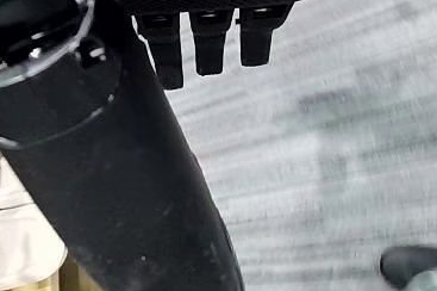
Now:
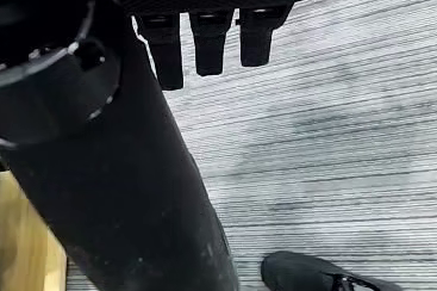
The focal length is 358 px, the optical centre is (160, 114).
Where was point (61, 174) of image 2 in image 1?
on the gripper
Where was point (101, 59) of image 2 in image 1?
on the gripper
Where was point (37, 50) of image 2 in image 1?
on the gripper
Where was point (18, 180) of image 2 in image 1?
on the gripper
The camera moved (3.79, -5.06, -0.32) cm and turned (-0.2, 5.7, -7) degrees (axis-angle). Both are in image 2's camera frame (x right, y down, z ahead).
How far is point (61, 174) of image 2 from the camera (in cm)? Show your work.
Same point in image 1: it moves with the camera, so can't triangulate
Depth by eye ≈ 7.8 cm
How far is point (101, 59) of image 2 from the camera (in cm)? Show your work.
Same point in image 1: it moves with the camera, so can't triangulate
Depth by eye ≈ 6.8 cm
